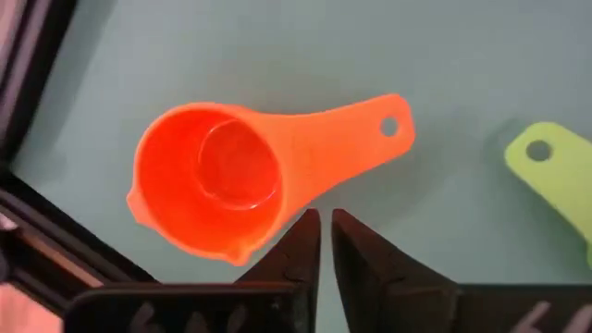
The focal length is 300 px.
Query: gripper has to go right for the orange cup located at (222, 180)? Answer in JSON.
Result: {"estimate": false}
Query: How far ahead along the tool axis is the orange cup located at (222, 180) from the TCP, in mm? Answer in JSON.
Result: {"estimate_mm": 72}
